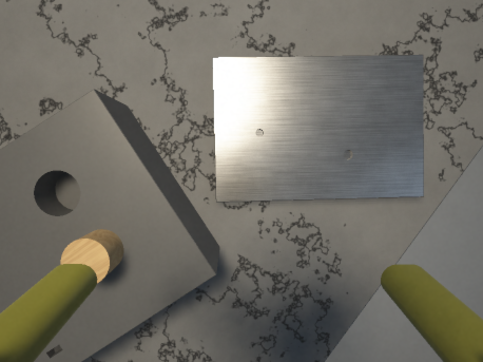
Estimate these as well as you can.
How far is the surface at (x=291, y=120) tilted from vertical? Roughly 90 degrees.
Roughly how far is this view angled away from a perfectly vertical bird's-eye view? Roughly 4 degrees.
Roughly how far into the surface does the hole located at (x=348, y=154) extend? Roughly 0.6 cm.
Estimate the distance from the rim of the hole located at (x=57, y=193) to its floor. Roughly 3.0 cm.
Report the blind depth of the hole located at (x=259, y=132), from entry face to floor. Roughly 0.7 cm.
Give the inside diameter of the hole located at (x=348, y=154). Roughly 0.9 cm.
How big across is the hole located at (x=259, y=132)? Roughly 0.7 cm.
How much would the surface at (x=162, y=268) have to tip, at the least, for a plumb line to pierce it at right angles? Roughly 0 degrees.
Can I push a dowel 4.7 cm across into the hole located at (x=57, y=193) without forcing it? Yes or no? No.
